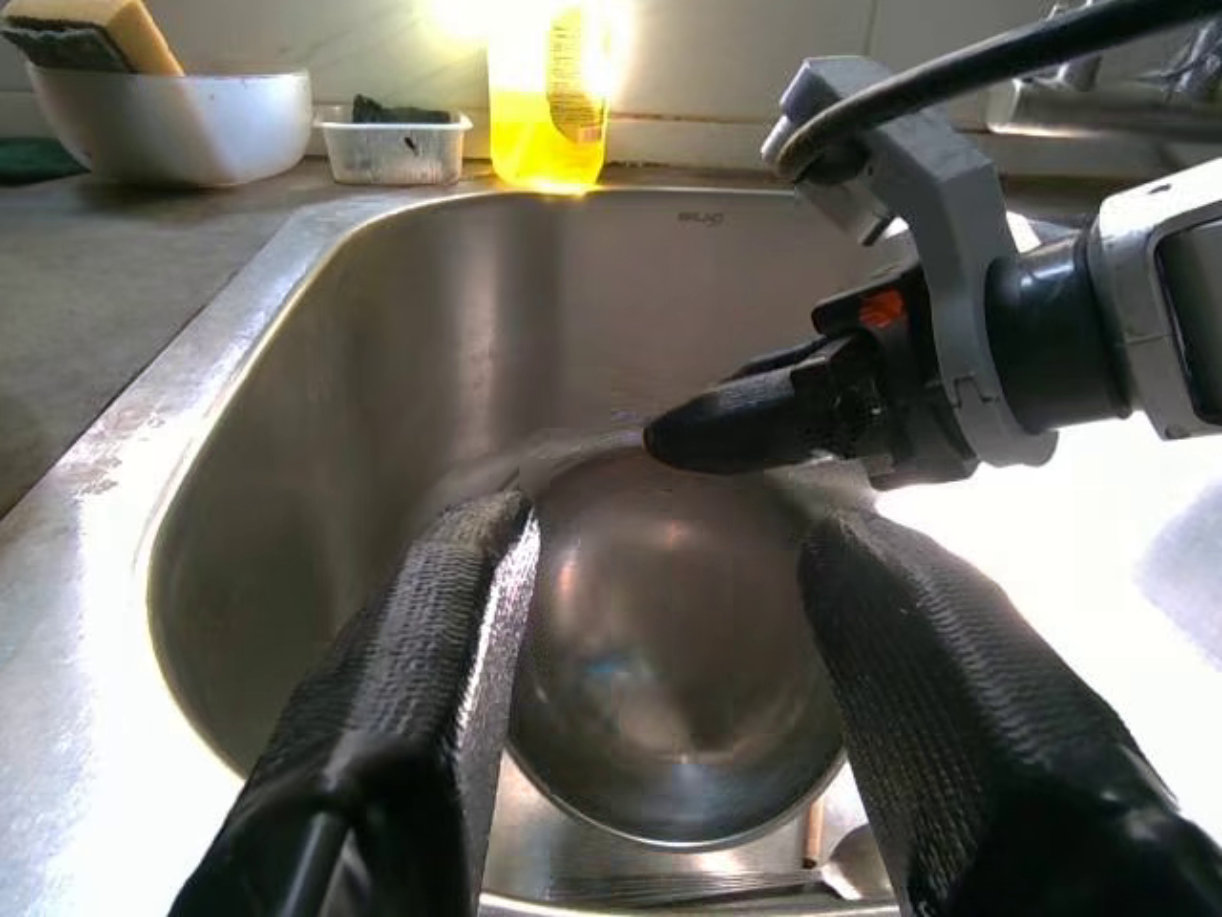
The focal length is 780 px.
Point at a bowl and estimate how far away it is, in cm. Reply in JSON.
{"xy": [138, 128], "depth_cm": 39.5}
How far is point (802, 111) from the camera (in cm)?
18.2
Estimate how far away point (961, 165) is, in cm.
17.8
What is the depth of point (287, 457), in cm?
25.2
